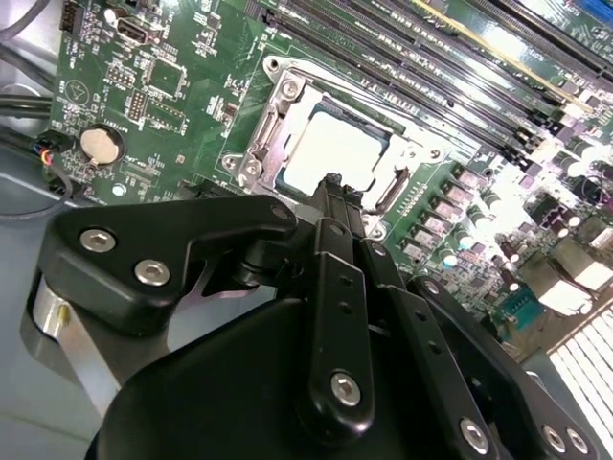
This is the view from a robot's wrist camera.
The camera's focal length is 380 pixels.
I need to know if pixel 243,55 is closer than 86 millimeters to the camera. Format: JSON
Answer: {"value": false}
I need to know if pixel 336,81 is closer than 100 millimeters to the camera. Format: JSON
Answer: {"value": false}
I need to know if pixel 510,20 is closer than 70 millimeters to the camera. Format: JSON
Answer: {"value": false}
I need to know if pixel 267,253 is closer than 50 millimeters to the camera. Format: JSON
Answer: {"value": false}
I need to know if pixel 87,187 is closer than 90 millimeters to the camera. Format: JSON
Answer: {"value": false}
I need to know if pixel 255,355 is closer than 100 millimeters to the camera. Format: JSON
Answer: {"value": true}
